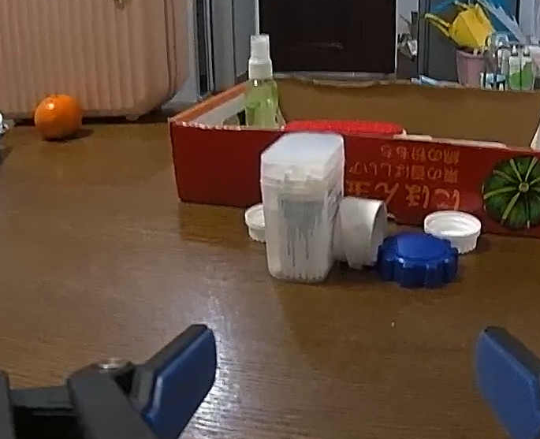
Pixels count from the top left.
Need depth of the point at <69, 361> from the camera. Measure in cm. 31.3
What is the depth value of the point at <510, 299>? Measure in cm. 34.3
Range to the point at <484, 41>? Measure in cm. 247.3
How much more depth does the point at <102, 175> have than the point at <216, 255>? Measure in cm. 17.1
What is the direct line distance between the point at <216, 255> and the point at <69, 361>? Measure in cm. 14.2
